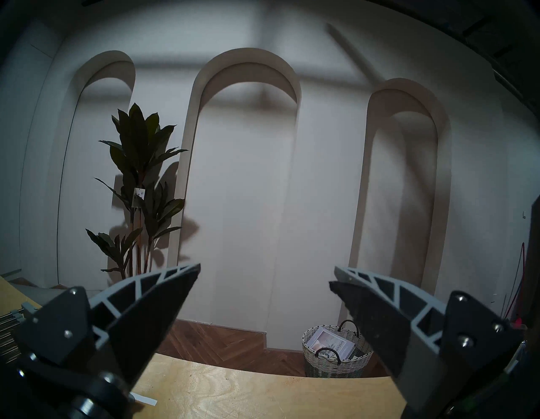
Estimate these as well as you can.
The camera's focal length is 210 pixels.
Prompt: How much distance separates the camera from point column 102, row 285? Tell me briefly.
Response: About 1.59 metres from the camera.

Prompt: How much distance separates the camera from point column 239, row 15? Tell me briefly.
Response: About 1.40 metres from the camera.

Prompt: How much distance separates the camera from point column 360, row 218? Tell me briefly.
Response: About 1.62 metres from the camera.

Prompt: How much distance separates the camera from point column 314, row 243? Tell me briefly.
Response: About 1.44 metres from the camera.

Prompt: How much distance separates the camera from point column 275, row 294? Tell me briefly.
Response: About 1.45 metres from the camera.

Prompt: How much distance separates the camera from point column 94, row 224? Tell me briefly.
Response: About 1.58 metres from the camera.

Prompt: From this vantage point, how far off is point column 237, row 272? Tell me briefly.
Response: 1.62 metres.

